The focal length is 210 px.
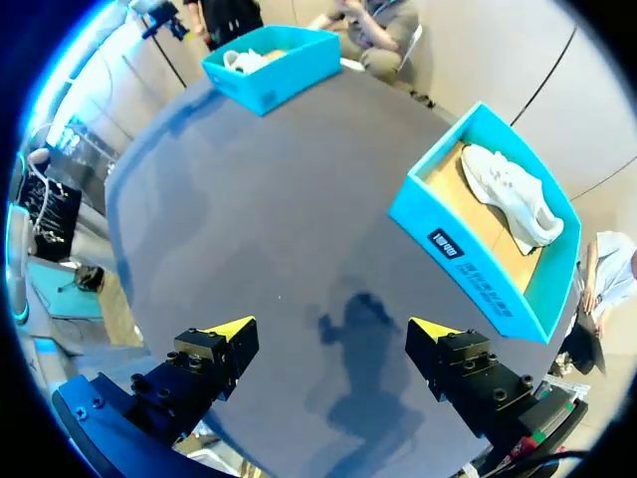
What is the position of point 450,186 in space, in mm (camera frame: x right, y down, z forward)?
(245, -121, 376)

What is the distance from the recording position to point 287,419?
0.299 m

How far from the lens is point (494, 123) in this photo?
284 mm

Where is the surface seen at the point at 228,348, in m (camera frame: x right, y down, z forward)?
(-0.047, 0.046, 0.078)

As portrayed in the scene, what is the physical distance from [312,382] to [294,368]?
0.042 metres

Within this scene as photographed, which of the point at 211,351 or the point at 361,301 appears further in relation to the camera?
the point at 361,301

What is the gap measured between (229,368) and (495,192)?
0.468m

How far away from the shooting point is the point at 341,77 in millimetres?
477

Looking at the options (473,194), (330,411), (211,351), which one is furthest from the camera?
(473,194)

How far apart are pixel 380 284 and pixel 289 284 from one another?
0.521ft

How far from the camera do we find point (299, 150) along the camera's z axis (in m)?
0.417

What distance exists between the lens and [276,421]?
29.8 centimetres

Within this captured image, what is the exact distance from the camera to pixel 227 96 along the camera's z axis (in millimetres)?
494

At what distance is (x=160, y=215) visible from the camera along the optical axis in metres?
0.409

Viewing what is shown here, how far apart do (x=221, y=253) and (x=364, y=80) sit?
60.0cm

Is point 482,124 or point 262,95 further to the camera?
point 262,95

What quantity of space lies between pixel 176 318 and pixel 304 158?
1.482 feet

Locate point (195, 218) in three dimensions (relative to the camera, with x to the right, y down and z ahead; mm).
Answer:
(-309, -59, 398)

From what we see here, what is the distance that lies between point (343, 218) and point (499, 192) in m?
0.319

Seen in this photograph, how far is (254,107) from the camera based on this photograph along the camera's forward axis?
42.6cm

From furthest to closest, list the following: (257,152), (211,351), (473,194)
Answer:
1. (257,152)
2. (473,194)
3. (211,351)

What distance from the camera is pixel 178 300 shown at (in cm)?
35.9

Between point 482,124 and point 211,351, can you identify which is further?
point 482,124
